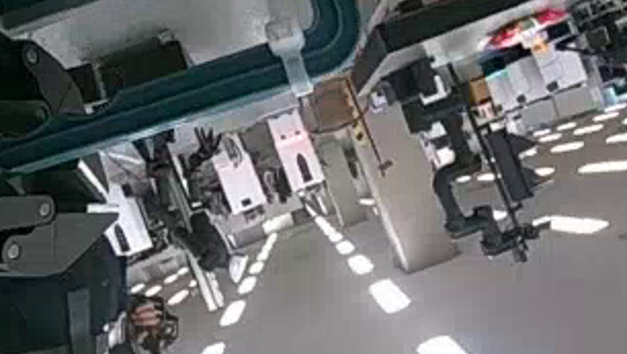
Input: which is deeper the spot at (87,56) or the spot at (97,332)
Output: The spot at (87,56).
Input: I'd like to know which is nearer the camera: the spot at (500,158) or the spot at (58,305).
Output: The spot at (58,305).
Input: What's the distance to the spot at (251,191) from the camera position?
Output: 19.2 feet.
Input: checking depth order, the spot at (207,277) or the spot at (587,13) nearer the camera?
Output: The spot at (587,13).
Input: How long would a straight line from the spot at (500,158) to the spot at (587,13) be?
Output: 7.9 feet.
